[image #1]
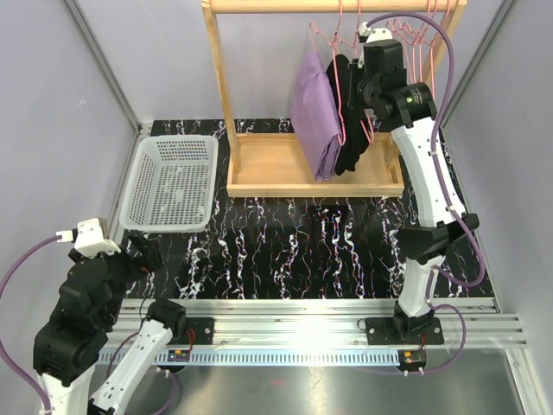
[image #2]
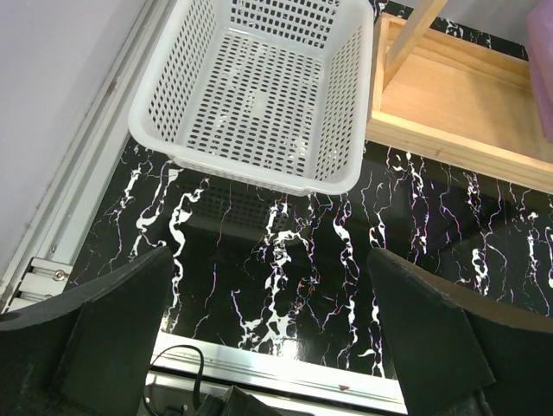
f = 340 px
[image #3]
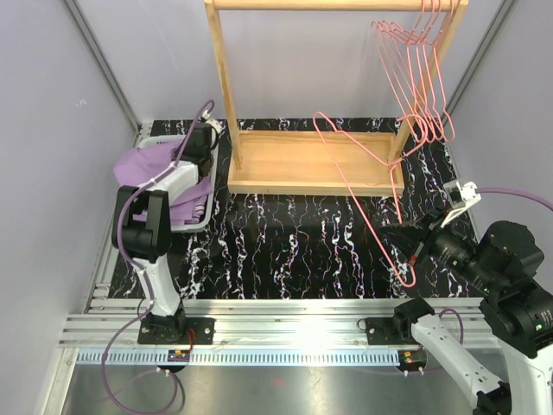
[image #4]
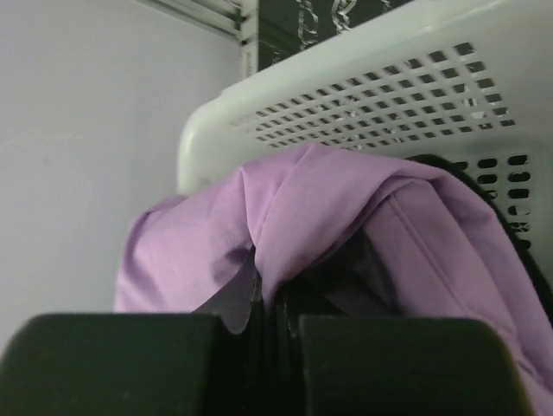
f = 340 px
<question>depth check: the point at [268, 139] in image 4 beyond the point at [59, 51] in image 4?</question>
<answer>No</answer>
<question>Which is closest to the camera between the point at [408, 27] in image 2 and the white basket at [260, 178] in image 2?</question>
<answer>Closer: the white basket at [260, 178] in image 2</answer>
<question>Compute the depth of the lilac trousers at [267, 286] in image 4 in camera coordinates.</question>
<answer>Somewhere near 9.8 centimeters.</answer>
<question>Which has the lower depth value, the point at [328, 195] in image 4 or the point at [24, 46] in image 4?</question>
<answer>The point at [328, 195] in image 4 sits closer.</answer>
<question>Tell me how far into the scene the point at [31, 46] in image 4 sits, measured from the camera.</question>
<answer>Somewhere near 30.2 centimeters.</answer>
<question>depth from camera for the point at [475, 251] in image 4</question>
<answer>11.3 centimeters from the camera.</answer>
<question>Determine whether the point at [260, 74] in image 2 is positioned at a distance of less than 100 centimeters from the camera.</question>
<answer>Yes</answer>
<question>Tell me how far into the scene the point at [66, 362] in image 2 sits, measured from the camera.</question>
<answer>Estimated at 7.3 centimeters.</answer>
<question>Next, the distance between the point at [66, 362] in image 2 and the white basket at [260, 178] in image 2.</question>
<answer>Just about 30.1 centimeters.</answer>
